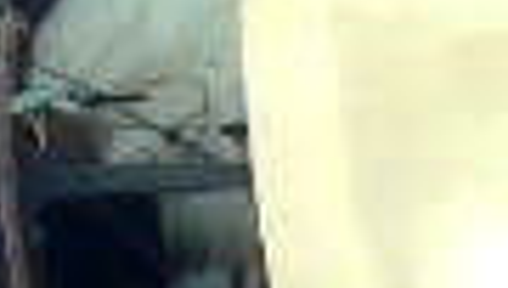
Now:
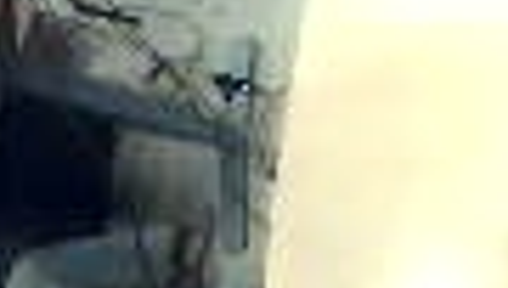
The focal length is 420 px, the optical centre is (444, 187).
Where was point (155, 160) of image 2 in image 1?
[196, 216]
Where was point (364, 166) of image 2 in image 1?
[321, 208]
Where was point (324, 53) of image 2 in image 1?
[270, 122]
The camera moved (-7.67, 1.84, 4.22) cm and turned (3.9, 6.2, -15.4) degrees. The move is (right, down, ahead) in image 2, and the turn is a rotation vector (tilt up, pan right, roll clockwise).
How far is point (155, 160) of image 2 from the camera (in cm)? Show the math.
In image 1: (196, 216)
Lens distortion: too large to triangulate
Depth by eye ≈ 136.4 cm
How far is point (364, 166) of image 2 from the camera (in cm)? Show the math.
In image 1: (321, 208)
Lens distortion: small
Without the rotation = (321, 208) rotated by (-3.9, -6.2, 15.4) degrees = (265, 197)
Parallax in x = 265 - 364 = -99 px
Pixels from centre = 265 - 444 = -179 px
Depth = (focal length · move right - pixels from centre · move ahead) / parallax = (420 · (-7.67) - (-179) · 4.22) / (-99) = (-3221.4 - (-755.38)) / (-99) = -2466.02 / (-99) = 24.9 cm
